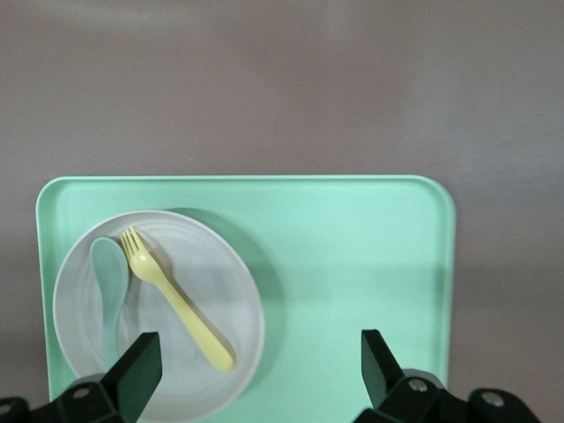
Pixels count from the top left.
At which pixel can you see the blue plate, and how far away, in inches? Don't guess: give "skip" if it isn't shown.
skip

Estimate the distance from the camera to point (224, 378).
12.6 inches.

Work out how far the fork is from the camera's viewpoint. Don't guess: give "skip" if it isn't shown.
12.4 inches.

Give the pixel coordinates of the spoon. Don't guess: give "skip" if it isn't shown.
(108, 282)

I'm wondering how far point (212, 201) is from point (243, 158).
1.9 inches.

Tell me the distance from the viewpoint to the plate at (204, 282). Don't guess: give "skip" if it isn't shown.
12.4 inches.

